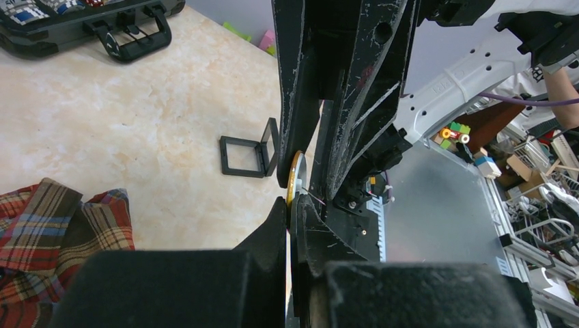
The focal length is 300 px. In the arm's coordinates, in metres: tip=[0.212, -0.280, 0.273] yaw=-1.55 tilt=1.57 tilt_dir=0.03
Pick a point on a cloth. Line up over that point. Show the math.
Cloth: at (57, 229)
Where the gripper would land: (192, 315)
Gap right in the image ≈ -0.145 m
Gap up in the image ≈ 0.046 m
Image right, in the arm's axes = (cos(yaw), sin(yaw)) = (cos(-1.55), sin(-1.55)) = (0.021, -1.000)
Image up, in the arm's axes = (-sin(yaw), cos(yaw)) = (1.000, 0.021)
Move = gap right × image right + gap up × image up = -0.145 × (0.021, -1.000) + 0.046 × (1.000, 0.021) = (0.043, 0.146) m
Target = tip + move = (0.212, -0.280) + (0.043, 0.146) = (0.255, -0.134) m
Length of the move = √(0.043² + 0.146²) = 0.152 m
Lined up before moving (within 0.02 m)? 0.152 ≥ 0.02, so no
